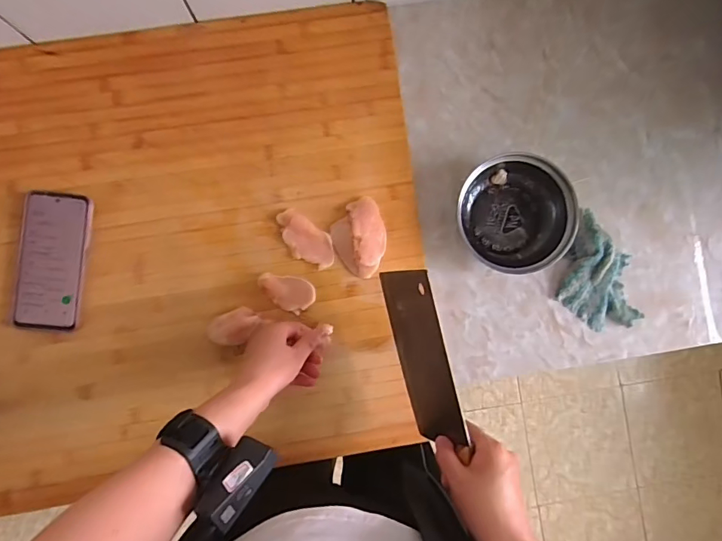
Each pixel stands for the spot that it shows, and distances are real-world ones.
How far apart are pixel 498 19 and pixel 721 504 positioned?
172.1 cm

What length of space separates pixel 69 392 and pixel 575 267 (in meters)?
0.65

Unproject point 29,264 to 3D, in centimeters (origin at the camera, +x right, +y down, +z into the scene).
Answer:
(-39.7, -0.7, 52.7)

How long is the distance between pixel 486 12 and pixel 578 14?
0.12m

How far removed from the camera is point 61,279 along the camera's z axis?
0.53 m

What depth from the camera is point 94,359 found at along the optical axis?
53.8 centimetres

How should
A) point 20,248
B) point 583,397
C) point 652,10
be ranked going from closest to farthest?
1. point 20,248
2. point 652,10
3. point 583,397

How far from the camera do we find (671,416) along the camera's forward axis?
4.672 feet

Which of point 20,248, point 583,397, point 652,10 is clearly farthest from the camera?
point 583,397

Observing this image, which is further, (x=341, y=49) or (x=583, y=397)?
(x=583, y=397)

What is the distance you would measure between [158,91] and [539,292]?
1.803 feet

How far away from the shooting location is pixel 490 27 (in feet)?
1.97

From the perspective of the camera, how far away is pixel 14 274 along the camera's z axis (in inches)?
20.70

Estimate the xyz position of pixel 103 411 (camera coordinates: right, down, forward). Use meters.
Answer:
(-0.315, 0.172, 0.538)

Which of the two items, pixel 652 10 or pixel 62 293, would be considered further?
pixel 652 10

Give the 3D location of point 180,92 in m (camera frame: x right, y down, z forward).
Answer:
(-0.227, -0.223, 0.559)

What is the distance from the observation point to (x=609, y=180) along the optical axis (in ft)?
2.00

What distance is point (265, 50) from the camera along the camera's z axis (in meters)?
0.57

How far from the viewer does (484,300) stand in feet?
1.95

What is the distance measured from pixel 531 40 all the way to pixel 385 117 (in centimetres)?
23.1

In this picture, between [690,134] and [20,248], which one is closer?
[20,248]

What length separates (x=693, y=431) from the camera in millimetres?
1442

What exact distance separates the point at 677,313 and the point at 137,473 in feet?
2.16
